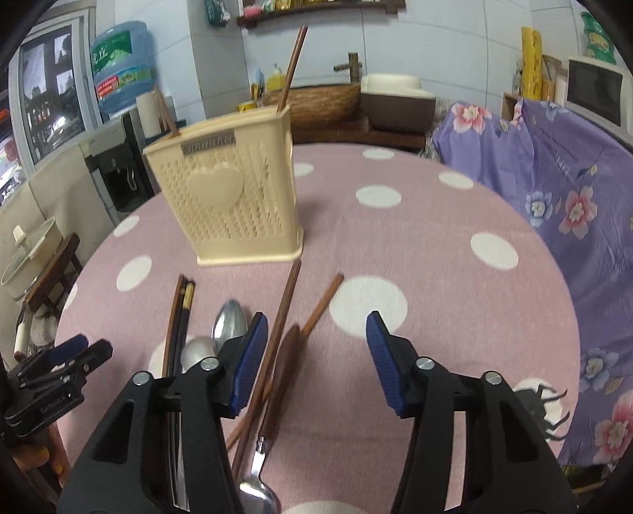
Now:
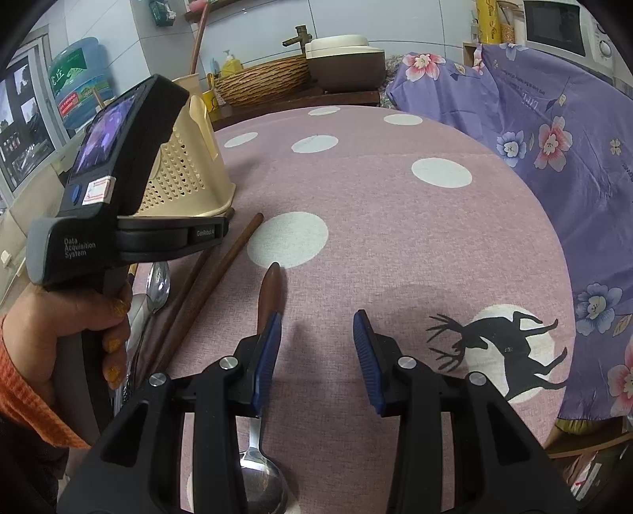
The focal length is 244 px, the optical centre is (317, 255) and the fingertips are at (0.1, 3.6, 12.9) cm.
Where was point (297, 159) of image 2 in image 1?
[365, 213]
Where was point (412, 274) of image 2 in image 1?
[474, 352]
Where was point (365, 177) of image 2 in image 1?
[433, 249]
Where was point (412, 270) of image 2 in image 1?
[474, 348]
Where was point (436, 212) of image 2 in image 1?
[492, 294]
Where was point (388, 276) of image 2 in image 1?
[456, 352]
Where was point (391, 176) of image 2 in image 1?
[454, 251]
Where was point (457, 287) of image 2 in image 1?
[504, 364]
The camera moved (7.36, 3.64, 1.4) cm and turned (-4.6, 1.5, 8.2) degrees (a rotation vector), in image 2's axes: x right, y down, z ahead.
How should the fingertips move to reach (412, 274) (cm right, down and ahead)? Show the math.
Same point in image 1: (474, 352)
Lens distortion: too large to triangulate
Depth ≈ 15.9 cm
Right of the camera ≈ 6.6 cm
Down from the camera ≈ 1.3 cm
Offset = (right, down, depth) - fingertips = (6.6, 1.3, 15.9) - (0.1, 3.6, 12.9) = (6.5, -2.3, 3.0) cm
Would closing now pinch that exact spot? no
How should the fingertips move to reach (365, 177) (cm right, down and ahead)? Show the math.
Same point in image 1: (433, 249)
Lens distortion: too large to triangulate
Depth ≈ 25.1 cm
Right of the camera ≈ 5.3 cm
Down from the camera ≈ -8.4 cm
Offset = (right, down, depth) - fingertips = (5.3, -8.4, 25.1) - (0.1, 3.6, 12.9) = (5.2, -12.0, 12.2) cm
Would closing now pinch that exact spot? no
